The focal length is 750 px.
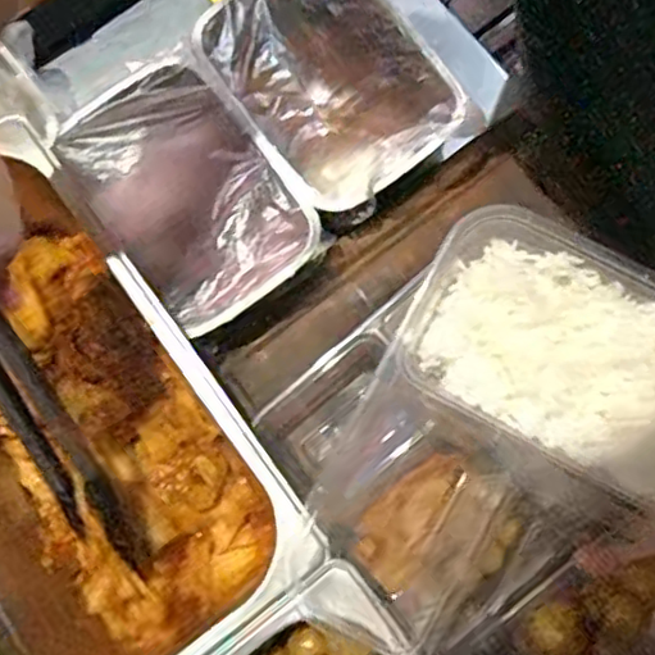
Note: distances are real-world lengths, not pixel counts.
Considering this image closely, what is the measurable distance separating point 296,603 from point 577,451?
0.162 meters

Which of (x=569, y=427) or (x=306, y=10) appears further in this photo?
(x=306, y=10)

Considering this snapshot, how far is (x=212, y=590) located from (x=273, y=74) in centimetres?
35.6

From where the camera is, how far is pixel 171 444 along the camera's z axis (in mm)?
514

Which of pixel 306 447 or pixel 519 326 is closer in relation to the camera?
pixel 519 326

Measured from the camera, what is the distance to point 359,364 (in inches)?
20.08

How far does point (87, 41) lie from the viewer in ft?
2.047

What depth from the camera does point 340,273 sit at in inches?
20.63

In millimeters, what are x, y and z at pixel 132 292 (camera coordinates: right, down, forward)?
(-112, -20, 441)

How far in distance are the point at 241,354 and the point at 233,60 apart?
0.206 metres

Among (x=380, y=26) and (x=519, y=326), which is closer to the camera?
(x=519, y=326)

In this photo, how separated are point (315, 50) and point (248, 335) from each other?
0.209 metres

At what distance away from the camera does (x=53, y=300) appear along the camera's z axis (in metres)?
0.527

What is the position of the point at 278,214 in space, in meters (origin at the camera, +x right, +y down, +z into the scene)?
(-0.032, -0.075, 0.500)

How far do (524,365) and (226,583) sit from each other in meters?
0.267

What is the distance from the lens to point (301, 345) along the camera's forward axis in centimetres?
51.6

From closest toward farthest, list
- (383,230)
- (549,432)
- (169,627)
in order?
(549,432)
(169,627)
(383,230)

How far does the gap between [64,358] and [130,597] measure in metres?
0.173

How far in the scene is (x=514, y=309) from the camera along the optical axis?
1.177ft

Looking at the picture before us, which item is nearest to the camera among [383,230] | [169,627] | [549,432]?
[549,432]

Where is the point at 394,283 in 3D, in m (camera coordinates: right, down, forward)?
(0.046, -0.030, 0.514)

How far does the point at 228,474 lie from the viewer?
0.500 metres

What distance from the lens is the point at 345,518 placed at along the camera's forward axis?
479 millimetres
